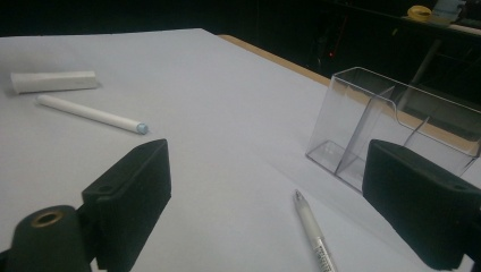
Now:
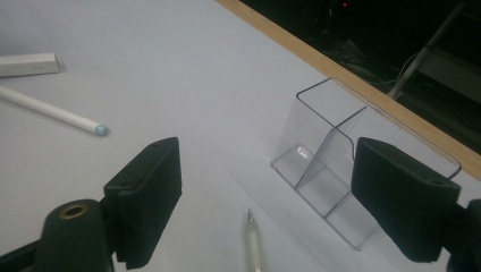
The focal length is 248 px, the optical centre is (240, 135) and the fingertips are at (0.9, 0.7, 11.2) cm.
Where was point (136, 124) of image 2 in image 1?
[173, 125]
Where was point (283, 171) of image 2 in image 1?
[319, 160]
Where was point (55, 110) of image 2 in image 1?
[98, 113]
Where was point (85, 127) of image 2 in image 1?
[127, 126]
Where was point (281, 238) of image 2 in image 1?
[333, 215]
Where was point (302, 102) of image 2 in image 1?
[339, 81]
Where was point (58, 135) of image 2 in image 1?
[101, 134]
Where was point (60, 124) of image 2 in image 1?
[102, 125]
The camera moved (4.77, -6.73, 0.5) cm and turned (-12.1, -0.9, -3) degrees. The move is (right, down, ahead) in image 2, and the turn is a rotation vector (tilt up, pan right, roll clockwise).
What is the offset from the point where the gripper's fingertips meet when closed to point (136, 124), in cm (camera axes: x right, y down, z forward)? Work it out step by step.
Same point in image 1: (173, 125)
Lens distortion: small
Without the rotation = (173, 125) rotated by (12.1, 0.9, 3) degrees = (177, 68)
Parallax in y = 68 − 124 = -56 px
Pixels from centre = 68 − 135 = -67 px
Depth = (focal length × move down − pixels from centre × move ahead) ÷ parallax = (248 × (-6.73) − (-67) × 0.5) ÷ (-56) = (-1669.04 − (-33.5)) ÷ (-56) = -1635.54 ÷ (-56) = 29.2 cm
Right of the camera = (x − centre x) × depth ÷ focal length = (136 − 240) × 29.2 ÷ 248 = -12.2 cm
Down from the camera = (y − centre y) × depth ÷ focal length = (124 − 135) × 29.2 ÷ 248 = -1.3 cm
Offset = (right, down, depth) − fingertips = (-12.2, -1.3, 29.2) − (0.9, 0.7, 11.2) = (-13.1, -2.0, 18.0) cm
Between the fingers? no
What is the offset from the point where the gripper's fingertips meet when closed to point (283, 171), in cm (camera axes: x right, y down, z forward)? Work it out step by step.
Same point in image 1: (319, 160)
Lens distortion: small
Without the rotation = (319, 160) rotated by (12.1, 0.9, 3) degrees = (323, 112)
Parallax in y = 112 − 171 = -59 px
Pixels from centre = 112 − 135 = -23 px
Depth = (focal length × move down − pixels from centre × move ahead) ÷ parallax = (248 × (-6.73) − (-23) × 0.5) ÷ (-59) = (-1669.04 − (-11.5)) ÷ (-59) = -1657.54 ÷ (-59) = 28.1 cm
Right of the camera = (x − centre x) × depth ÷ focal length = (283 − 240) × 28.1 ÷ 248 = 4.9 cm
Down from the camera = (y − centre y) × depth ÷ focal length = (171 − 135) × 28.1 ÷ 248 = 4.1 cm
Offset = (right, down, depth) − fingertips = (4.9, 4.1, 28.1) − (0.9, 0.7, 11.2) = (4.0, 3.4, 16.9) cm
Between the fingers? no
